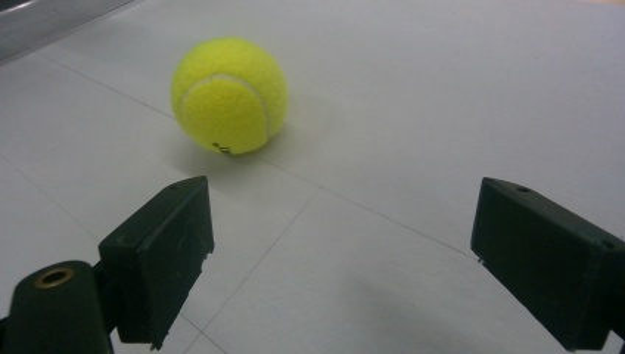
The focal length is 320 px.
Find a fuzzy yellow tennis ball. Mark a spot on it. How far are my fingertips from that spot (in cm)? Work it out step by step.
Where the fingertips would meet: pixel (337, 195), depth ≈ 11.2 cm
Fuzzy yellow tennis ball: pixel (229, 84), depth ≈ 16.1 cm
Forward = object depth − fingertip depth = 16.1 − 11.2 = 4.9 cm
Right of the fingertips ≈ -5.1 cm
Down from the fingertips ≈ -5.3 cm
Distance = √(forward² + right² + down²) = √(4.9² + (-5.1)² + (-5.3)²) = 8.8 cm
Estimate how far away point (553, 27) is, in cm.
27.1
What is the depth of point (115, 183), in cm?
20.1
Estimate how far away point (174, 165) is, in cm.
20.6
